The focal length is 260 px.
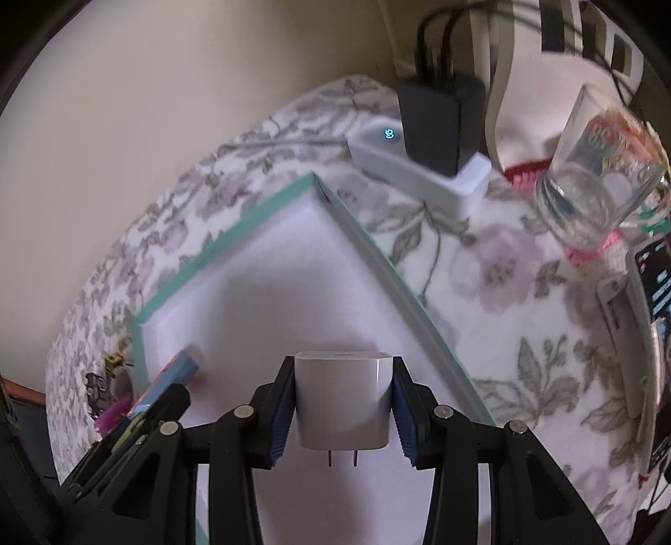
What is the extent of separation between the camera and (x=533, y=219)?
14.9 centimetres

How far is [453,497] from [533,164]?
0.260 metres

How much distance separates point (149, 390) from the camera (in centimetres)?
12.7

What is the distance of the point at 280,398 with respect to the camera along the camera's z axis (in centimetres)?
8.5

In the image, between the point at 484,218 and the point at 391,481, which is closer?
the point at 391,481

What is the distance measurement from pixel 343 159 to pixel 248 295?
0.494 feet

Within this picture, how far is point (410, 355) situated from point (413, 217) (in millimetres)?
98

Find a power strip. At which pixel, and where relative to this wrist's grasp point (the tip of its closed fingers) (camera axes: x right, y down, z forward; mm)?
(420, 176), offset (54, -119, 30)

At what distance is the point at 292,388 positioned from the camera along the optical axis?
9.9cm

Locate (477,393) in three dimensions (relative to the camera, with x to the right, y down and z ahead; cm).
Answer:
(6.4, 4.6, 10.3)

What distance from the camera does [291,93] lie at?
0.302 metres

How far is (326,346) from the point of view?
6.35 inches

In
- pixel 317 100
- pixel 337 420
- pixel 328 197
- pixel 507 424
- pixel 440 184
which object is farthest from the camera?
pixel 317 100

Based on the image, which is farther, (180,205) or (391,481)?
(180,205)

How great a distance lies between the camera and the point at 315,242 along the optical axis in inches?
7.54

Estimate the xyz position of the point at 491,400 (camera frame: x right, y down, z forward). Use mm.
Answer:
(88, 61, 122)

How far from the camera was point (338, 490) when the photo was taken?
0.413 feet

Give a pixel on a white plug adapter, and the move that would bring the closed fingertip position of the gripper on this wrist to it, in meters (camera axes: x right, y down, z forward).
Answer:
(342,403), offset (0.000, 0.006, -0.033)

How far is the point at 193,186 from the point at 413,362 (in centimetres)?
34.3
